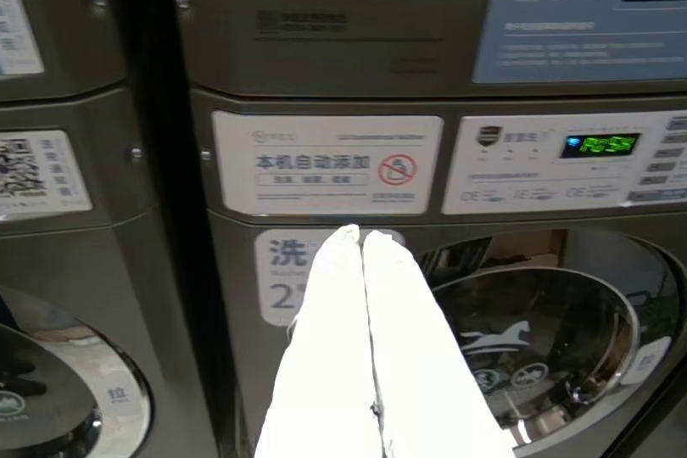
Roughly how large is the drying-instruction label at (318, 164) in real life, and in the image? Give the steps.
True size ≈ 19.2 cm
Opposite edges: (218, 162), (433, 167)
Apparent size = √((433 − 218)² + (167 − 162)²) = 215 px
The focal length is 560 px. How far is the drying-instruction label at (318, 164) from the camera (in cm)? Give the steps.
Depth = focal length × true size ÷ apparent size = 560 × 19.2 ÷ 215 = 50.0 cm
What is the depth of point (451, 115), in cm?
46.0
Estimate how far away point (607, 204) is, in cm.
54.3
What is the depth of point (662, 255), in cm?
62.0
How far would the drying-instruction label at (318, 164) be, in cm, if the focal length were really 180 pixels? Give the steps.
Depth = focal length × true size ÷ apparent size = 180 × 19.2 ÷ 215 = 16.1 cm
